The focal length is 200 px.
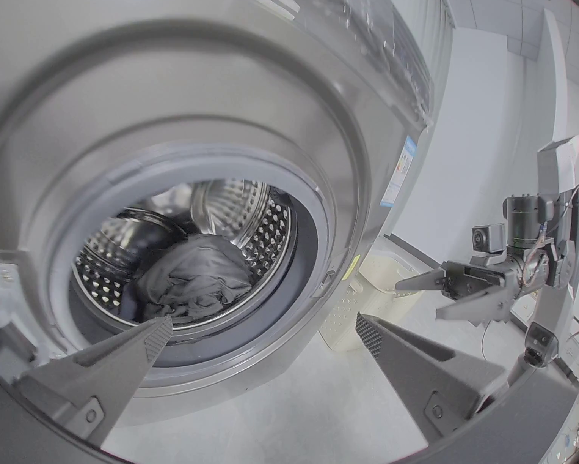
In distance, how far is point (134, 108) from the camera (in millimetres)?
70

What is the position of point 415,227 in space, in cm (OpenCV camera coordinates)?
(146.7, -3.8, 213.6)

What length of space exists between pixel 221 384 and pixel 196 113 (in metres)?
0.462

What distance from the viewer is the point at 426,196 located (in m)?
1.991

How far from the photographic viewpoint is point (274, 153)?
14.0 centimetres

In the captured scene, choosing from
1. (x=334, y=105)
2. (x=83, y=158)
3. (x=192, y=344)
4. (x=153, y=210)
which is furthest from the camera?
(x=153, y=210)

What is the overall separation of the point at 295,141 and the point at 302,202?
0.191 ft

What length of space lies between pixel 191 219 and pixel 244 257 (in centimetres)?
14.9

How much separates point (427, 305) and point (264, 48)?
169.6 centimetres

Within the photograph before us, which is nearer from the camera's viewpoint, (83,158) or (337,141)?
(83,158)

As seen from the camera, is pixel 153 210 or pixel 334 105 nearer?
pixel 334 105

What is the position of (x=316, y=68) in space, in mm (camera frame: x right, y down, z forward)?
(23, -113, 112)

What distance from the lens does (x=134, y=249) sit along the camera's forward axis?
0.375 m

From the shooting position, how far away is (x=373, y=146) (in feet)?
0.670

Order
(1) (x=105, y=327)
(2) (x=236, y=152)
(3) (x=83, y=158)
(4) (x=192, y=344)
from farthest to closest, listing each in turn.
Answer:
(4) (x=192, y=344), (1) (x=105, y=327), (2) (x=236, y=152), (3) (x=83, y=158)

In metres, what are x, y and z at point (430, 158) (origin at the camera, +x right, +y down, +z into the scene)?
(1.579, -0.775, 1.877)

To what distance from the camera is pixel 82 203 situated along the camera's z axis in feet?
0.237

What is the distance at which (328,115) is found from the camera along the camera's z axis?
0.148m

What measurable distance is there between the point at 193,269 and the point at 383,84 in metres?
0.383

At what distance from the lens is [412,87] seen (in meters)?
0.181

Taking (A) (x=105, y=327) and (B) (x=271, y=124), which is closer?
(B) (x=271, y=124)

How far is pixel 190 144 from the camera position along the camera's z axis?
0.324ft

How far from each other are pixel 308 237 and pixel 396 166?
0.168 m
